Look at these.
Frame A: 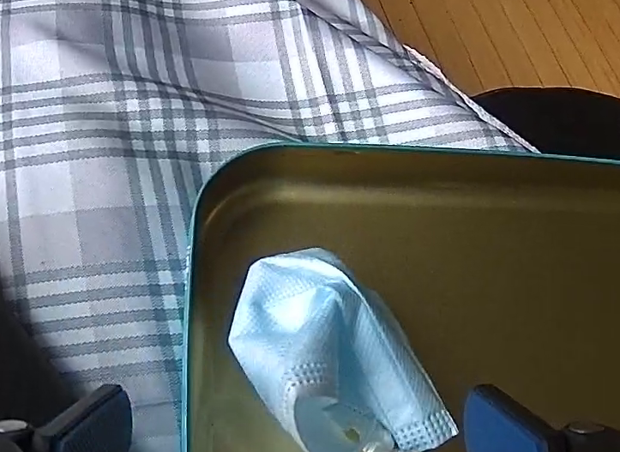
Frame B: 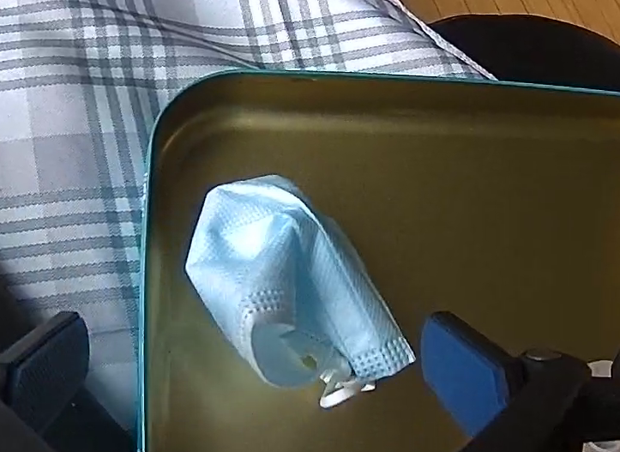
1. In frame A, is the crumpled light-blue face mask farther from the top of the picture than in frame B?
yes
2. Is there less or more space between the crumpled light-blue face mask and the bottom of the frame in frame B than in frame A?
more
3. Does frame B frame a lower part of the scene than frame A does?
yes
